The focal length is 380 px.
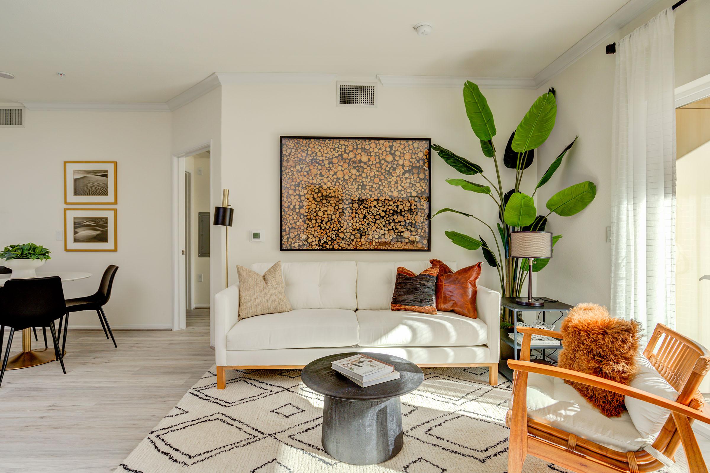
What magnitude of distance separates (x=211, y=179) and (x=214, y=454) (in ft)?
8.75

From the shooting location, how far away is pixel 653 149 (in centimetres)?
229

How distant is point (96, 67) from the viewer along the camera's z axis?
135 inches

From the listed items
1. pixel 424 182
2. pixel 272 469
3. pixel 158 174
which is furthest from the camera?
pixel 158 174

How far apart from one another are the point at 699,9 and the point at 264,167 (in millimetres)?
3278

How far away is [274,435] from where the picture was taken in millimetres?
2043

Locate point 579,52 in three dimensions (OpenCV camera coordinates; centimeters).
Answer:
(183, -150, 307)

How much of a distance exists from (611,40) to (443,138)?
1.47 m

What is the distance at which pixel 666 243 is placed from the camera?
2197mm

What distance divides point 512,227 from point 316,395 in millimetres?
2344

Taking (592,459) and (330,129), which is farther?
(330,129)

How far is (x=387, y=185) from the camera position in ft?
12.1

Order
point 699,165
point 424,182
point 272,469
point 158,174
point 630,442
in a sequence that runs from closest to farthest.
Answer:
point 630,442 → point 272,469 → point 699,165 → point 424,182 → point 158,174

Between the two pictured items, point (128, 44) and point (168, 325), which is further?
point (168, 325)

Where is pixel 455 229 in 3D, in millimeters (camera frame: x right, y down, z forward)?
(995, -72, 3738)

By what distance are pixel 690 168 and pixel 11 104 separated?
20.9 feet

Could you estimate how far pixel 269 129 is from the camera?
3686mm

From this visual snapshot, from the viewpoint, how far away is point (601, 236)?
286 cm

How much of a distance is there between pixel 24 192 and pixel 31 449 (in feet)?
11.8

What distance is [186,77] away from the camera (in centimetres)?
366

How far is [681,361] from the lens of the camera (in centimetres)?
149

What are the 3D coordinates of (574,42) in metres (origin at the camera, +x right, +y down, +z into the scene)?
(1.76, -1.55, 3.02)

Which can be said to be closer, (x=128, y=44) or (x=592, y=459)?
(x=592, y=459)
